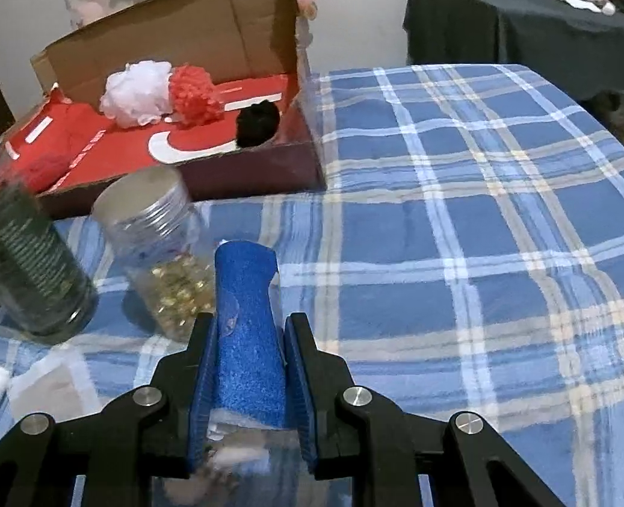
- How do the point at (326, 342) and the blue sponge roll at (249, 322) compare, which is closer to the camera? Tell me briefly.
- The closer one is the blue sponge roll at (249, 322).
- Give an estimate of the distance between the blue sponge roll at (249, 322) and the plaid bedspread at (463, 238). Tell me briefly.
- About 13.7 centimetres apart.
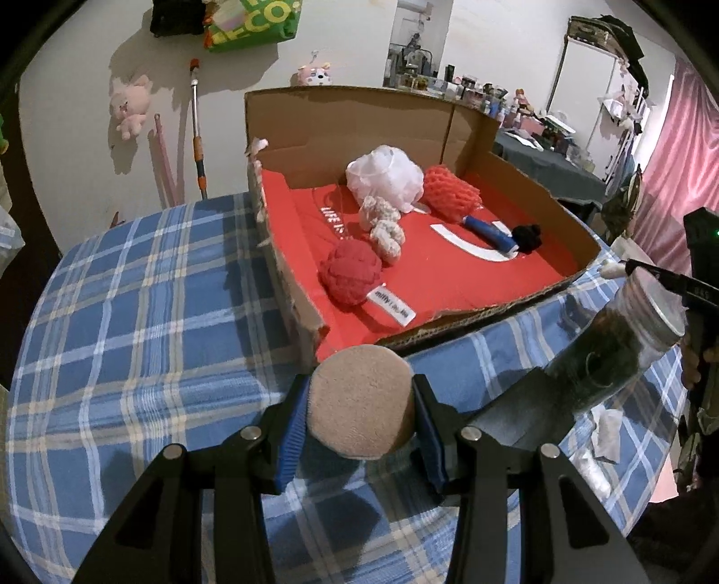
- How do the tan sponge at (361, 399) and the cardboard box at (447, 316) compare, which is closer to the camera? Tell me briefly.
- The closer one is the tan sponge.
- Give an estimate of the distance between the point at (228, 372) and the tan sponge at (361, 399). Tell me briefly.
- About 10.7 centimetres apart.
